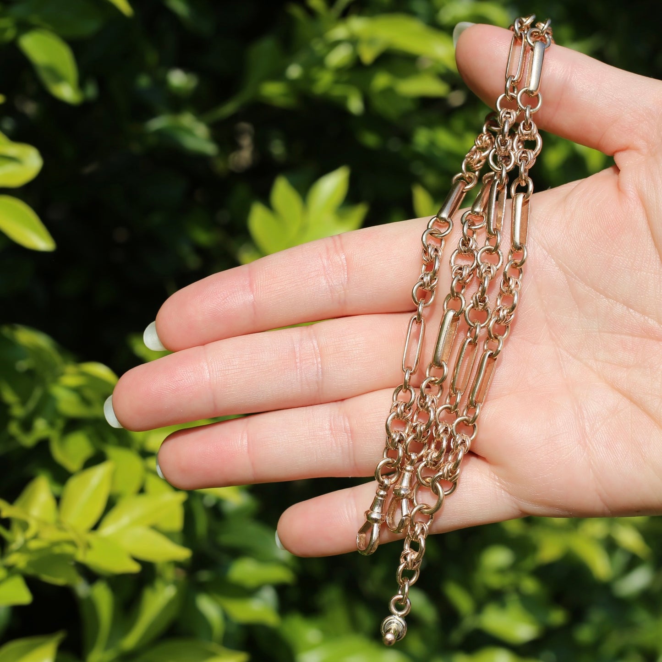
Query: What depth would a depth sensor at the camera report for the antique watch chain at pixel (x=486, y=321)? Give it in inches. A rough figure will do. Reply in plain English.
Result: Estimated at 10 in.
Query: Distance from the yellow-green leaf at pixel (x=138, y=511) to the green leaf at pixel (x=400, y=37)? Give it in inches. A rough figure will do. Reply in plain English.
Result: About 6 in, straight-line.
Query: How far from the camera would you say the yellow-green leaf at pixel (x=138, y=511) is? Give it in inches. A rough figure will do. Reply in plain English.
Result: It's roughly 10 in from the lens.
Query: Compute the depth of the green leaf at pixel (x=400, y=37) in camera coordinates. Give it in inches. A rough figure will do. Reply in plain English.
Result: About 11 in.
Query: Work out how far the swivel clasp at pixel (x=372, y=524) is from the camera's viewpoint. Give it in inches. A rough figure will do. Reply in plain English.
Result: Maybe 10 in.
